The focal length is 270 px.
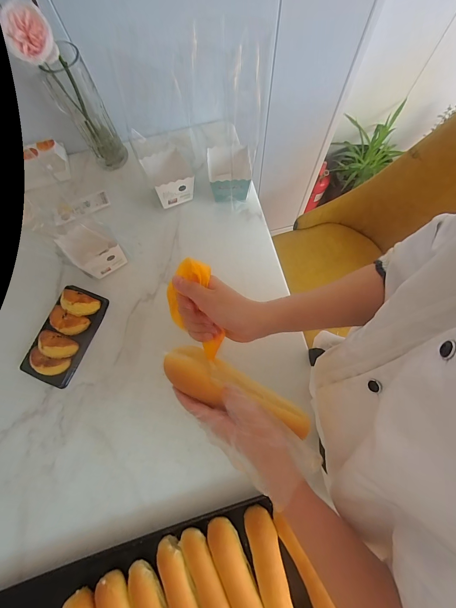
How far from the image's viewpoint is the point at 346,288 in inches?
12.74

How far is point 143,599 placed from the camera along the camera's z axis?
0.423 meters

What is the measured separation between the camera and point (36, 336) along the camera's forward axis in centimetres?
55.1

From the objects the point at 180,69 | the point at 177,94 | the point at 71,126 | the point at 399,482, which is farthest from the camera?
the point at 71,126

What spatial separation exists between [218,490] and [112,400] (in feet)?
0.838

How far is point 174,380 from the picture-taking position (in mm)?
326

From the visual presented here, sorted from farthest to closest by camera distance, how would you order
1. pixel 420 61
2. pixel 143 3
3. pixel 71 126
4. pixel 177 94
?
pixel 420 61 → pixel 71 126 → pixel 177 94 → pixel 143 3

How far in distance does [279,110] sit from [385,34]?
0.984 feet

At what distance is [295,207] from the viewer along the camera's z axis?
4.222 feet

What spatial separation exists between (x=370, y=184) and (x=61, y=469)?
3.285 ft

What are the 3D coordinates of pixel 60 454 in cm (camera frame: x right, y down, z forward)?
(-30.6, 27.4, 50.2)

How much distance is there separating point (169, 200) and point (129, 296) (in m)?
0.234

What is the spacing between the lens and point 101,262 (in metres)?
0.573

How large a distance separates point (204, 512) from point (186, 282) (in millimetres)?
404

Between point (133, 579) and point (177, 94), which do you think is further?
point (177, 94)

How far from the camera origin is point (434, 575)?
169mm

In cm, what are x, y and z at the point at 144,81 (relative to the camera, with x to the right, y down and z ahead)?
(-16.5, -44.1, 54.3)

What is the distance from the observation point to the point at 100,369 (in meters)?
0.546

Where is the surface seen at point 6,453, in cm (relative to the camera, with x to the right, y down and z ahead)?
(-39.9, 26.9, 49.5)

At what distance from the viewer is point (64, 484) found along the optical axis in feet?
1.599

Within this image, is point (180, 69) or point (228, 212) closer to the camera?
point (180, 69)

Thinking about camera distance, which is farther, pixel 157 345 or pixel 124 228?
pixel 124 228

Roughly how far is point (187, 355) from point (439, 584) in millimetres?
259
